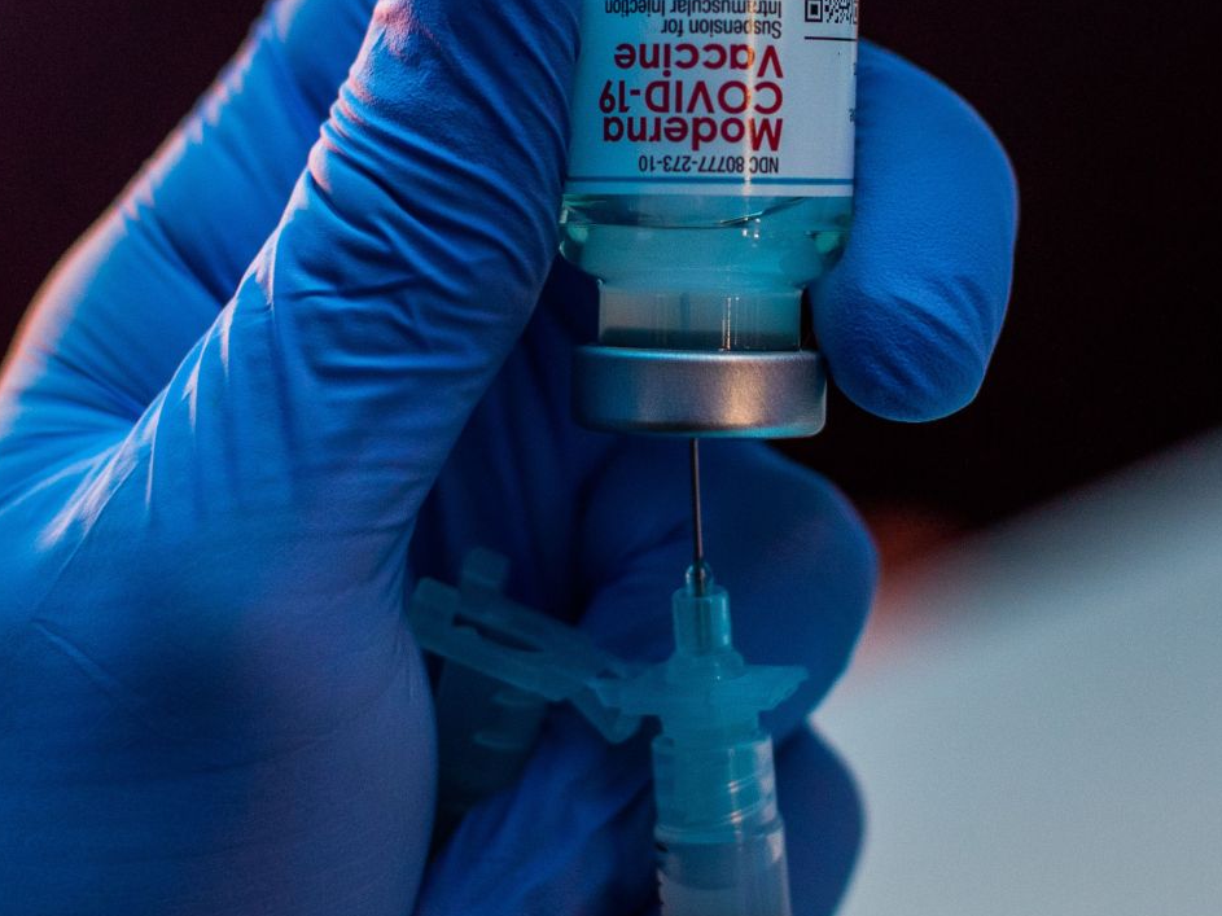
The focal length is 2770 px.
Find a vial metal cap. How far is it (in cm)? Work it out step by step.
Position in the image: (699, 393)
Opposite edges: (573, 386), (822, 395)
Size in the image = sqrt((822 - 573)**2 + (395 - 386)**2) = 249 px
True size ~ 2.0 cm
Distance from the camera = focal length * true size / size in the image = 2770 * 2.0 / 249 = 22.2 cm
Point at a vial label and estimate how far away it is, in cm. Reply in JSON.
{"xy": [715, 34], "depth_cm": 21.8}
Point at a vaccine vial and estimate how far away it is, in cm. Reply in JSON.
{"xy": [709, 127], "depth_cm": 22.0}
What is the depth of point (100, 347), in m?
0.266
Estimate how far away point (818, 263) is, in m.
0.240
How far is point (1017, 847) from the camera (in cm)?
33.6
